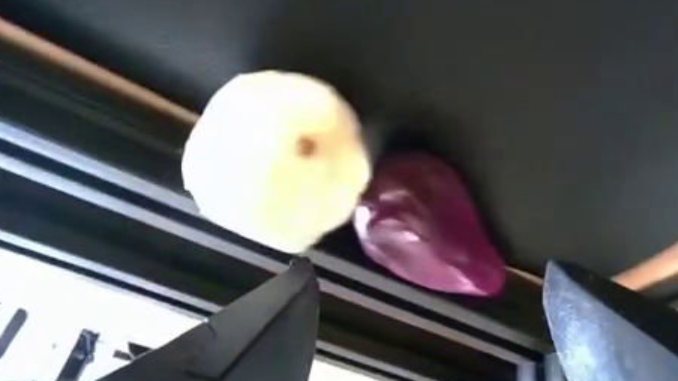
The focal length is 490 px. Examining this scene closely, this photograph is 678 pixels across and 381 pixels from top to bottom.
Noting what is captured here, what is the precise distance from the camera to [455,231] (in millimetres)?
127

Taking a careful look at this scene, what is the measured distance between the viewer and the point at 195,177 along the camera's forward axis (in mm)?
110

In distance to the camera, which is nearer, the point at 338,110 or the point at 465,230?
the point at 338,110

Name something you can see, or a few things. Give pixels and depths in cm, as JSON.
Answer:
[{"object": "eggplant", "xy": [429, 227], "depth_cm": 12.4}, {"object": "garlic bulb", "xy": [275, 158], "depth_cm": 10.5}]

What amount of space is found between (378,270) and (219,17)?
0.082m

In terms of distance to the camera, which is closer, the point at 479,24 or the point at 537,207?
the point at 479,24

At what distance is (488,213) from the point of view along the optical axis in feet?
0.469

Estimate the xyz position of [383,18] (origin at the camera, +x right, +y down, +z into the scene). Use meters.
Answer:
(0.009, -0.035, 0.098)

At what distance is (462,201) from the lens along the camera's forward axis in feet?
0.426

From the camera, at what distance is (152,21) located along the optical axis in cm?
11.3

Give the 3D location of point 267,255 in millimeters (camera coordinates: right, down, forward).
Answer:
(-22, 20, 154)

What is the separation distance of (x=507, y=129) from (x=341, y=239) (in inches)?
2.24

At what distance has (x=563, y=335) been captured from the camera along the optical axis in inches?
3.55

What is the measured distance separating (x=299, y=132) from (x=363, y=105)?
0.83 inches

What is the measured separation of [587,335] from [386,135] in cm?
6.7

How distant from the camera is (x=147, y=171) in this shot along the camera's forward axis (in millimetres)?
131

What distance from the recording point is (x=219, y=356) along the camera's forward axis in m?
0.066

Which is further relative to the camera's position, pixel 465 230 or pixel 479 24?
pixel 465 230
